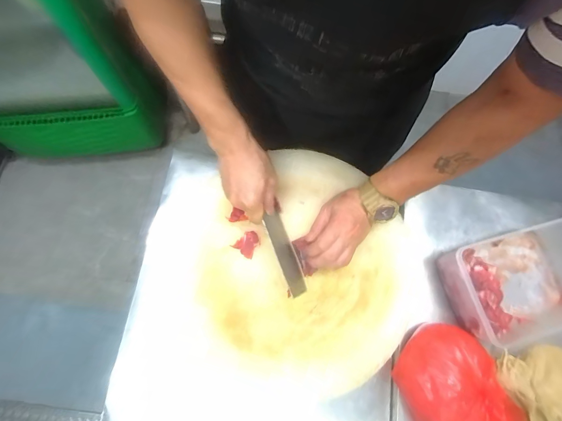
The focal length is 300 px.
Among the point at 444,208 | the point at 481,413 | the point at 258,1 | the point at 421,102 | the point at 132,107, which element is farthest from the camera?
the point at 132,107

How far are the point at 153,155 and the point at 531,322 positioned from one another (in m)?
1.484

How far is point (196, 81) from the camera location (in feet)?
1.316

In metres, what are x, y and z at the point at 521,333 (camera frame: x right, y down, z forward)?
(0.442, 0.227, 0.556)

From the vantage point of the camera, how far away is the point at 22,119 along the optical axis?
109.0cm

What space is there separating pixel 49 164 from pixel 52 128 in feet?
1.143

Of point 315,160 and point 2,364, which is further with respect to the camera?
point 2,364

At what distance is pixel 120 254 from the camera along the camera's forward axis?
4.487 feet

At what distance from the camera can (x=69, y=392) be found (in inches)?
46.27

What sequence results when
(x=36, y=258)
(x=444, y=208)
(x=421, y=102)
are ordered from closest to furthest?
(x=421, y=102) < (x=444, y=208) < (x=36, y=258)

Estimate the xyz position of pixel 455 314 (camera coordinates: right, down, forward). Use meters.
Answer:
(0.322, 0.192, 0.559)

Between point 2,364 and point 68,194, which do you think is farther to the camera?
point 68,194

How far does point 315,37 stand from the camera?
11.98 inches

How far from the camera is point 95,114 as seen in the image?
1140mm

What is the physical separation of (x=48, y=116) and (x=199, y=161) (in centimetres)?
85.4

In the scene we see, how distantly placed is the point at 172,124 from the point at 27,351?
1129mm

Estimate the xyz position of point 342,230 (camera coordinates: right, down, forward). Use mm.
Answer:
(94, 30, 466)

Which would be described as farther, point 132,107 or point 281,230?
point 132,107

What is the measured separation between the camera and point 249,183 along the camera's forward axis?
0.452 m

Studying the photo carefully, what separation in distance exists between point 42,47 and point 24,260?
33.31 inches

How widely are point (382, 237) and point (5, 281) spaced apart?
1.479 m

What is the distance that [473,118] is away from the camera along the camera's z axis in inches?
14.93

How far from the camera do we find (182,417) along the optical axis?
53.8cm
